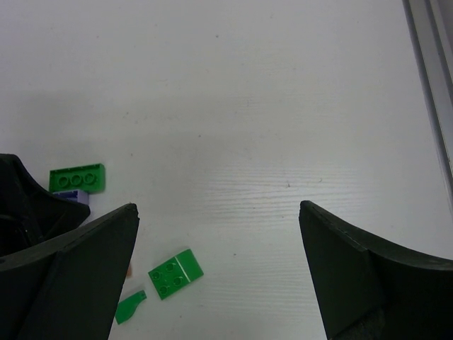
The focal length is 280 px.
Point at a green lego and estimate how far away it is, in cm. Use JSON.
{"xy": [181, 269], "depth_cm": 28.8}
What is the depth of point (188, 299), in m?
0.296
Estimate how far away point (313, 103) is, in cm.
35.5
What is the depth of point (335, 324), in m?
0.100
